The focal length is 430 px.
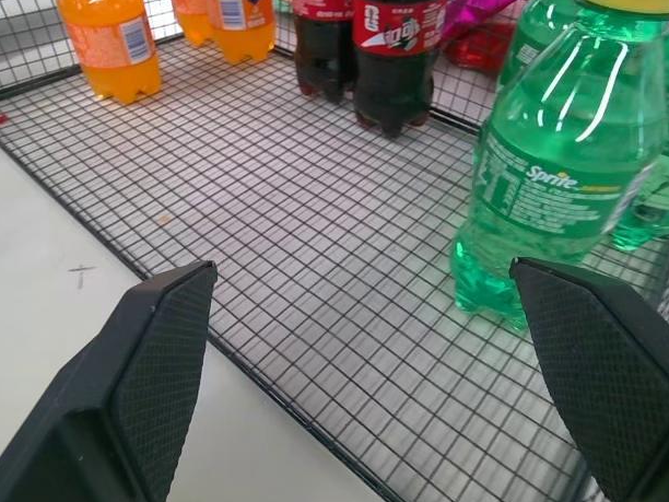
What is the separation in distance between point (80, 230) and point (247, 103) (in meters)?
0.173

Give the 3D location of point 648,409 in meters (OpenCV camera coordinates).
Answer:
(0.045, 0.023, 0.063)

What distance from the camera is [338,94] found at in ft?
1.174

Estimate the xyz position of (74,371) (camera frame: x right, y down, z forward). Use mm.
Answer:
(-37, 17, 61)

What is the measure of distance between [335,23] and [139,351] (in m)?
0.312

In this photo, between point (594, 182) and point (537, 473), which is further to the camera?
point (537, 473)

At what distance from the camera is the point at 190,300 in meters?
0.086

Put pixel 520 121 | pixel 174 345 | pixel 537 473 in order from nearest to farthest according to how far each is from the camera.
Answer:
pixel 174 345 → pixel 520 121 → pixel 537 473

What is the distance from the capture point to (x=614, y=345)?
7.0cm

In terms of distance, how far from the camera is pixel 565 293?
0.274ft

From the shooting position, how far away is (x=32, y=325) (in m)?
0.216

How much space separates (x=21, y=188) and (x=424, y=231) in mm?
271

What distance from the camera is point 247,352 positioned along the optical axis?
21.0cm

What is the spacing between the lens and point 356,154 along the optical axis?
0.320 meters

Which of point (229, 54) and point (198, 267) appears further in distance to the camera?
point (229, 54)

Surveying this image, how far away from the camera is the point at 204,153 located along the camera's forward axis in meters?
0.316

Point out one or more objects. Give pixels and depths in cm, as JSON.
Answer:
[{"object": "green bottle", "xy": [560, 163], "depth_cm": 15.4}]

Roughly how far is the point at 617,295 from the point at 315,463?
0.141 m
